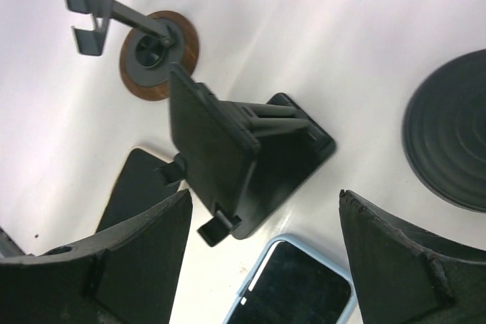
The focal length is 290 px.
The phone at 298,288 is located 11 cm from the end effector's fingertips.
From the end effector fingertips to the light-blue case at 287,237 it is 9 cm.
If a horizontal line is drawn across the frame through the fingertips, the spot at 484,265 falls below it.
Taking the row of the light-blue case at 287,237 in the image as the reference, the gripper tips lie above it.
